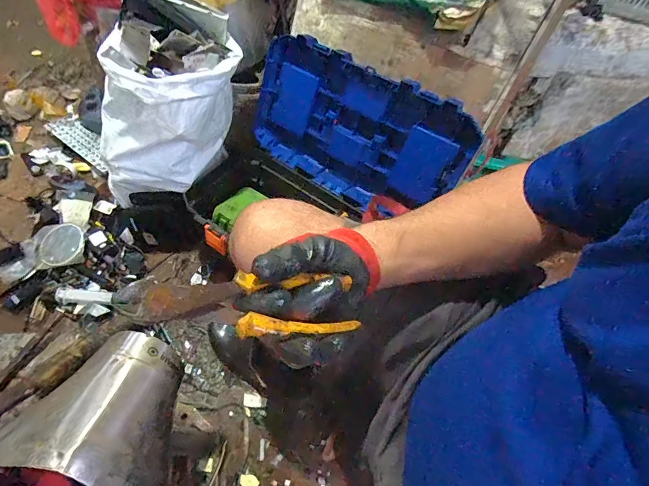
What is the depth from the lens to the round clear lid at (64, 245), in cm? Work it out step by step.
Edges: (37, 244), (84, 244)
Real size parallel to the image plane: about 11.9 cm
Size in the image = 84 - 37 = 47 px
Focal length: about 380 px
Distance from the camera = focal length * real size / size in the image = 380 * 11.9 / 47 = 96.2 cm
